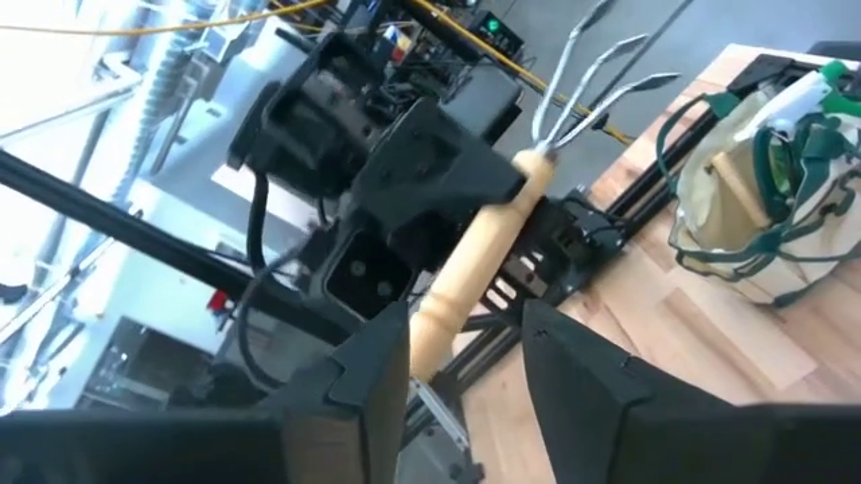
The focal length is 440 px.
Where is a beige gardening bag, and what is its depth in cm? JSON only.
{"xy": [747, 182], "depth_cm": 46.9}
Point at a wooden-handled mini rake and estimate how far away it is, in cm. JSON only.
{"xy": [501, 229], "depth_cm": 15.7}
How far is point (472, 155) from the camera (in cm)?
17.2
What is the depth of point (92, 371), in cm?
437.7
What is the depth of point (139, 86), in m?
4.265
